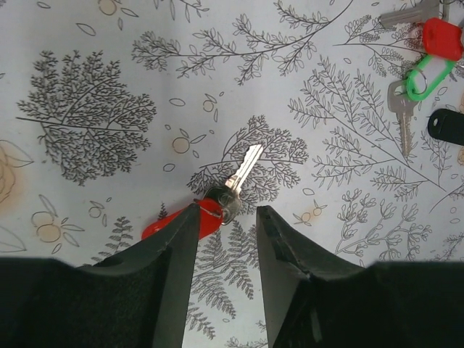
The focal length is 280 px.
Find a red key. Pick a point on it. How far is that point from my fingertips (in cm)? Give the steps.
Where the fingertips would meet: pixel (226, 213), depth: about 14.9 cm
Red key: pixel (440, 35), depth: about 17.7 cm
Ahead = object depth - fingertip depth = 17.7 - 14.9 = 2.8 cm
Right of the fingertips: about 13.5 cm
Down from the fingertips: about -10.8 cm
Total distance = sqrt(ahead^2 + right^2 + down^2) = sqrt(2.8^2 + 13.5^2 + (-10.8)^2) = 17.5 cm
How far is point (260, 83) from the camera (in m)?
0.158
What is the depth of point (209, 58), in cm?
14.7
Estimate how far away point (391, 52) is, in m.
0.178
